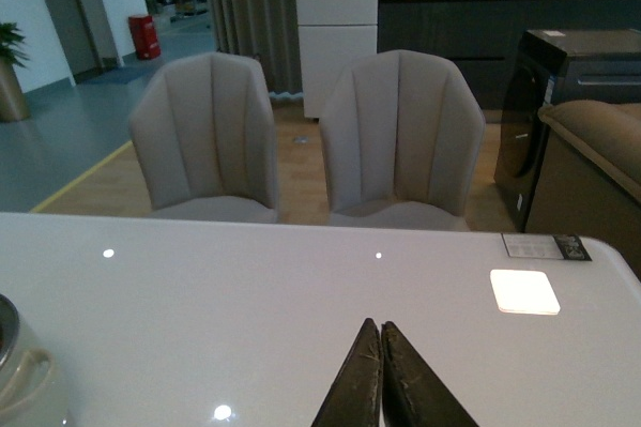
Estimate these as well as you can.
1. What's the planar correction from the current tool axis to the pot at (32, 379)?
left by 11.3 inches and down by 9.0 inches
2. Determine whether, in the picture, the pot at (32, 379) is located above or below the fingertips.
below
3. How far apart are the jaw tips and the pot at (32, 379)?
about 16.2 inches
